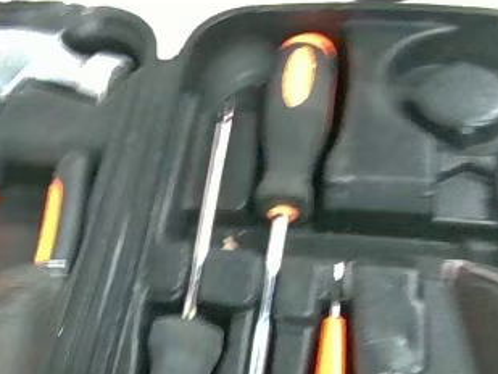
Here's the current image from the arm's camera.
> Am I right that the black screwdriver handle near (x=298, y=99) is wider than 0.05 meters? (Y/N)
N
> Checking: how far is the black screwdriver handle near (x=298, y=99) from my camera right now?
0.220 meters.
